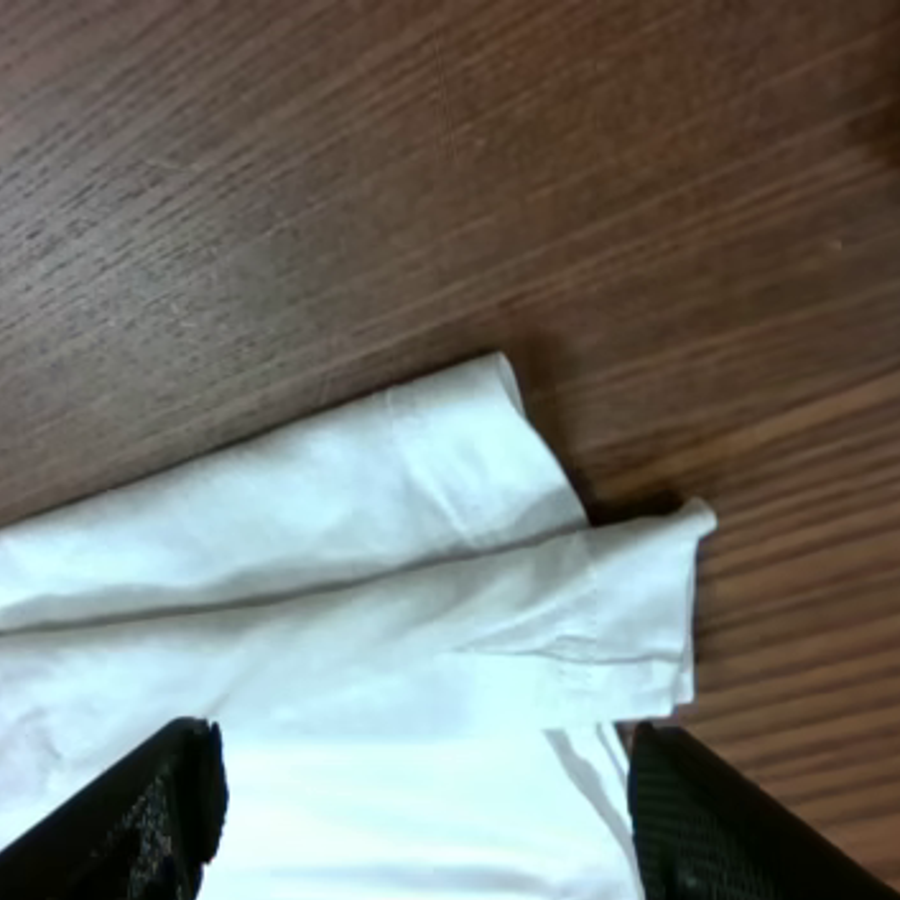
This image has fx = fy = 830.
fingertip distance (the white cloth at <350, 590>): 10.2 cm
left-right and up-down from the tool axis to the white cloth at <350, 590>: 1.8 cm to the left / 3.9 cm down
